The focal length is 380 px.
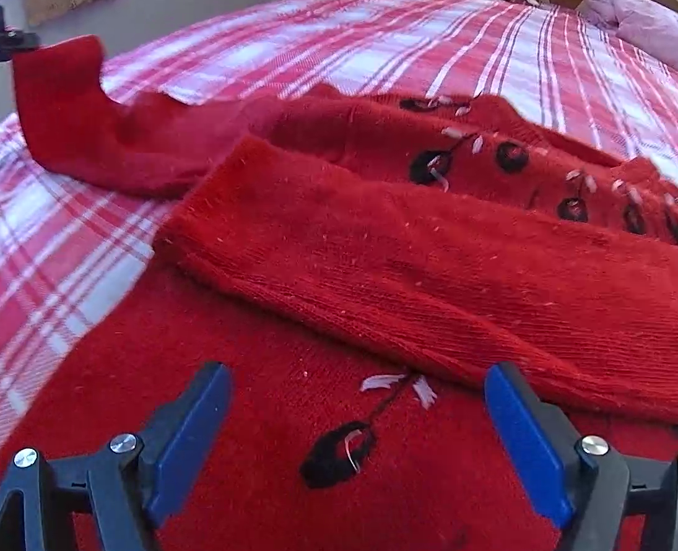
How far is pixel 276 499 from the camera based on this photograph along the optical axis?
10.7cm

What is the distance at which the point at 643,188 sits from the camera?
0.694ft

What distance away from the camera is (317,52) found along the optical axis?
39.6 centimetres

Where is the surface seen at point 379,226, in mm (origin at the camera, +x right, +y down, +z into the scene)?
(19, -23, 176)

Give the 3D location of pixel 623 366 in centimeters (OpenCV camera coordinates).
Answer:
(11.6, 3.9, 12.1)

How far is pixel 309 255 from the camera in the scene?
17.2cm

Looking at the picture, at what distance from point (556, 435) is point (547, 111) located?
333 millimetres

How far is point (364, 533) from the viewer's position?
9.9 cm

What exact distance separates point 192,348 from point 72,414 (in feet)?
0.208

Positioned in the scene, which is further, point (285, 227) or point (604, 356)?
point (285, 227)

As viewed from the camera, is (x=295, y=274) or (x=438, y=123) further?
(x=438, y=123)

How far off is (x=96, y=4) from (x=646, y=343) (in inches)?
63.36

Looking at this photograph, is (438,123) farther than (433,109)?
No

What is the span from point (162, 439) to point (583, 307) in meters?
0.162

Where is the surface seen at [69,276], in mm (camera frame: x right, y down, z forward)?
(-155, 2, 178)

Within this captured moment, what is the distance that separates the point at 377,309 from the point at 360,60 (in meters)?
0.329

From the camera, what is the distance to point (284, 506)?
106 millimetres

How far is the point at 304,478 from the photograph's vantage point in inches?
4.41

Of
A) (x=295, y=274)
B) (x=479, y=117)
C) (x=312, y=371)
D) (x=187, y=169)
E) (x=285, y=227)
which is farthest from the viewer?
(x=479, y=117)

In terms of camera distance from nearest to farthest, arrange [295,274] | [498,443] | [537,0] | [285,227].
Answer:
1. [498,443]
2. [295,274]
3. [285,227]
4. [537,0]

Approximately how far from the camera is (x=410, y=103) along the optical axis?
0.919ft

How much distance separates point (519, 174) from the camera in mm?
206

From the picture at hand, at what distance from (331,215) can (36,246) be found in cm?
20.2
